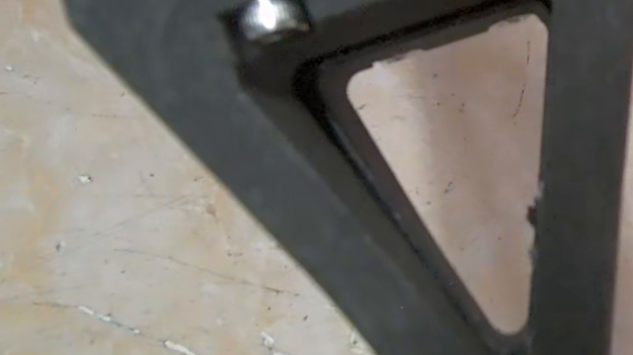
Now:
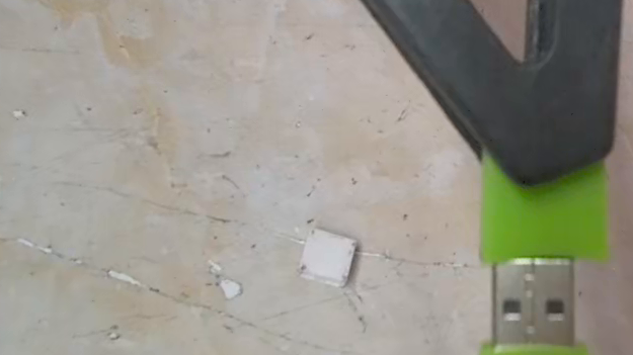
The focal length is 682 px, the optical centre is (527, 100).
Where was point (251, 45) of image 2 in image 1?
hidden
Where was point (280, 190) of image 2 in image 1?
hidden
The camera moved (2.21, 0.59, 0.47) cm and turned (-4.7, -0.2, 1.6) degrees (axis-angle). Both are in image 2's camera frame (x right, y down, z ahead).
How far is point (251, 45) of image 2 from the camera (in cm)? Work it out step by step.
Same point in image 1: hidden, so can't triangulate
Depth ≈ 27.9 cm
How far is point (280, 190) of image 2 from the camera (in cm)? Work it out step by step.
Same point in image 1: hidden, so can't triangulate
Depth ≈ 26.1 cm
